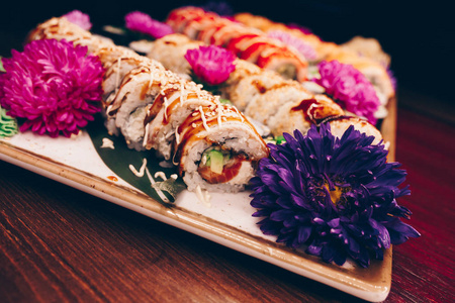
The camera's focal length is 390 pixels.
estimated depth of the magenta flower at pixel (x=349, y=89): 296 mm
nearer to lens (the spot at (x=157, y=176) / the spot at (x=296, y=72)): the spot at (x=157, y=176)
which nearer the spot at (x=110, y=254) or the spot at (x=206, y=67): the spot at (x=110, y=254)
